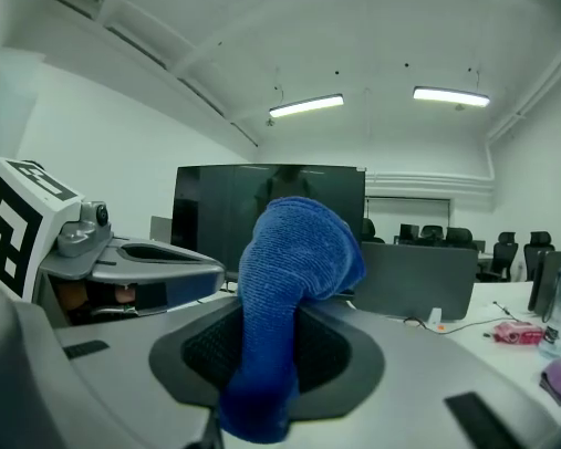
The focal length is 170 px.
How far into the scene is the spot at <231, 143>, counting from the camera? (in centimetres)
330.0 centimetres

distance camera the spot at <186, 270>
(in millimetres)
109 millimetres

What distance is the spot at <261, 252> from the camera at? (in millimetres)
97 millimetres

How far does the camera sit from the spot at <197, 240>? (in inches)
20.1 inches

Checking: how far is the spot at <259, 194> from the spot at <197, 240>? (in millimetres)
258 millimetres

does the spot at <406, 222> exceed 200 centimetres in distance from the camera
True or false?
True

